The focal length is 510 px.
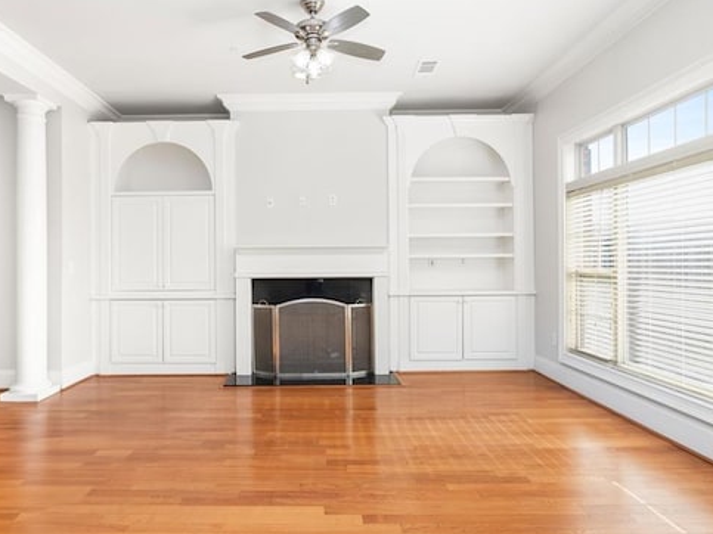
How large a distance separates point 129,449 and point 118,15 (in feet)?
9.20

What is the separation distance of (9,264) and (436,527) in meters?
4.14

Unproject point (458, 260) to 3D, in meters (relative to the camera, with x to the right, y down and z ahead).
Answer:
(1.08, -0.08, 5.62)

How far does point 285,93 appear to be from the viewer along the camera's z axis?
16.2 feet

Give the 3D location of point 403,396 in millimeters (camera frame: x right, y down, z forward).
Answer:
(384, 1081, 4371)

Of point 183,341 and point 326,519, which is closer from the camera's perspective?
point 326,519

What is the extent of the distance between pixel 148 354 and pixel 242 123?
2.55m

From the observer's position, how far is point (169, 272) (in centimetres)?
505

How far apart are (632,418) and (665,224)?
4.39ft

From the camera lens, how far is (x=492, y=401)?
4.23 metres

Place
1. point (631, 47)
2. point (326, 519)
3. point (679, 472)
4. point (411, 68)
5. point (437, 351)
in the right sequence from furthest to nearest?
point (437, 351), point (411, 68), point (631, 47), point (679, 472), point (326, 519)

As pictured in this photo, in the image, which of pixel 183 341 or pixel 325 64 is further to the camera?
pixel 183 341

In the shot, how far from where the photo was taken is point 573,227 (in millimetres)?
4629

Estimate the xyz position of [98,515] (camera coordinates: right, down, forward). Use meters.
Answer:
(-1.17, 1.12, 2.24)

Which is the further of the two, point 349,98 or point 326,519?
point 349,98

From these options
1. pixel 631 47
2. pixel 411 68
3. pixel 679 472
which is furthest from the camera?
pixel 411 68

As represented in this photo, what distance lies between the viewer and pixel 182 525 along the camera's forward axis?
7.17ft

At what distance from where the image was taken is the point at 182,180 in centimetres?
547

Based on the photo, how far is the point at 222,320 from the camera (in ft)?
16.7

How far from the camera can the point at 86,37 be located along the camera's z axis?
3518 millimetres

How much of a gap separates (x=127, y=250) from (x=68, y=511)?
126 inches

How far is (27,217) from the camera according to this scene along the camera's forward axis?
160 inches

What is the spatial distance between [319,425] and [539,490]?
1475mm
